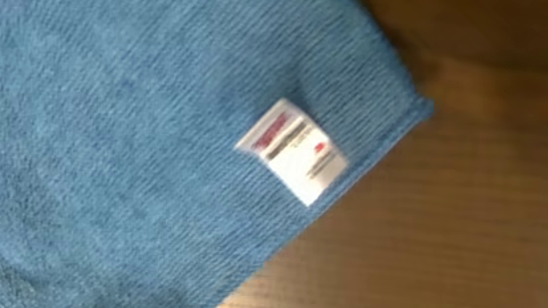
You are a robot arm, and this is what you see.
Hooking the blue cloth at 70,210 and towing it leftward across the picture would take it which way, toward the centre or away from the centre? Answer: away from the centre
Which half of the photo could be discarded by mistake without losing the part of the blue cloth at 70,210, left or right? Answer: right
